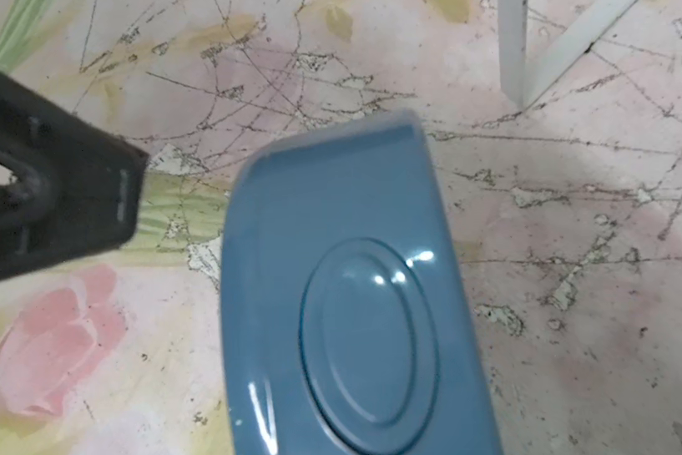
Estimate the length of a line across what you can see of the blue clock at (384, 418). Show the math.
Real span: about 3.8 cm
Endpoints: (237, 453), (488, 394)
Span in the image = sqrt((488 - 237)^2 + (453 - 394)^2) = 258 px
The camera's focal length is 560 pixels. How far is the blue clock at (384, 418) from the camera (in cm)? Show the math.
Depth = focal length * real span / span in the image = 560 * 3.8 / 258 = 8.2 cm
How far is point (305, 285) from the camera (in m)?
0.087
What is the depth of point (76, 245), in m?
0.093
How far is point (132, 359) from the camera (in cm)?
23.0
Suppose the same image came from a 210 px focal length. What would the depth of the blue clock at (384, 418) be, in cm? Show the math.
Depth = focal length * real span / span in the image = 210 * 3.8 / 258 = 3.1 cm
